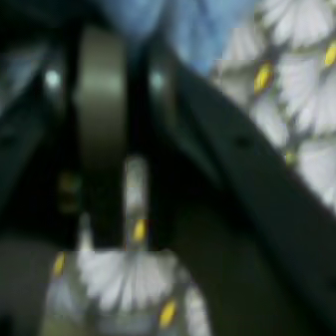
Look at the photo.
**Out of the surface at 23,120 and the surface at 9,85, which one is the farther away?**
the surface at 9,85

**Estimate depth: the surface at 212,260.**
3.4 in

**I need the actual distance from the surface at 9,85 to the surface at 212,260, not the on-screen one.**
3.1 in

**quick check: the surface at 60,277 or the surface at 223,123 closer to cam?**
the surface at 223,123

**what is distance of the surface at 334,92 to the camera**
7.0 in

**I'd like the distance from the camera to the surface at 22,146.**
3.2 in

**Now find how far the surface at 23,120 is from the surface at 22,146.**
0.3 in

